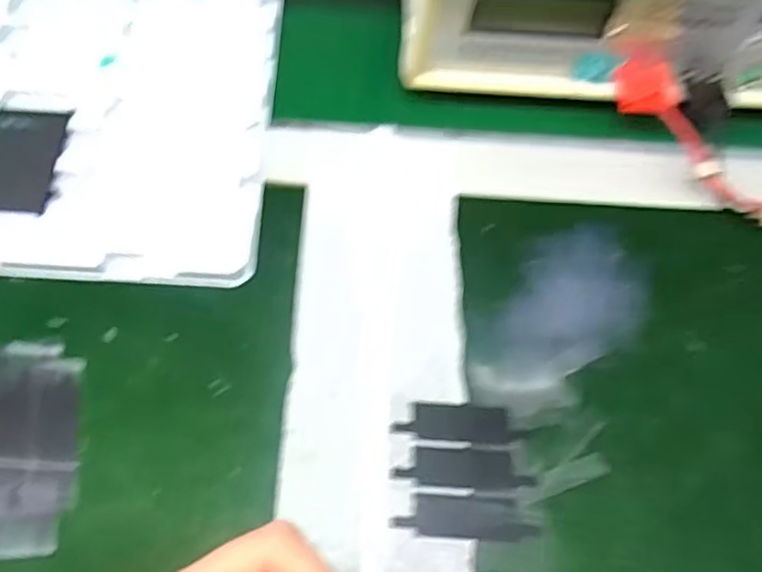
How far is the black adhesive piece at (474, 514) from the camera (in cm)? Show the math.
Endpoints: (391, 521), (539, 528)
Actual size ≈ 7.0 cm
Apparent size = √((539 − 391)² + (528 − 521)²) = 148 px
Focal length ≈ 660 px
Distance = focal length × actual size ÷ apparent size = 660 × 7.0 ÷ 148 = 31.2 cm
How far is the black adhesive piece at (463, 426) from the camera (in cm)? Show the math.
Endpoints: (392, 426), (519, 435)
Actual size ≈ 6.4 cm
Apparent size = √((519 − 392)² + (435 − 426)²) = 127 px
Distance = focal length × actual size ÷ apparent size = 660 × 6.4 ÷ 127 = 33.3 cm
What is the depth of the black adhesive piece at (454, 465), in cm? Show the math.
Endpoints: (394, 470), (532, 481)
Actual size ≈ 6.8 cm
Apparent size = √((532 − 394)² + (481 − 470)²) = 138 px
Distance = focal length × actual size ÷ apparent size = 660 × 6.8 ÷ 138 = 32.5 cm
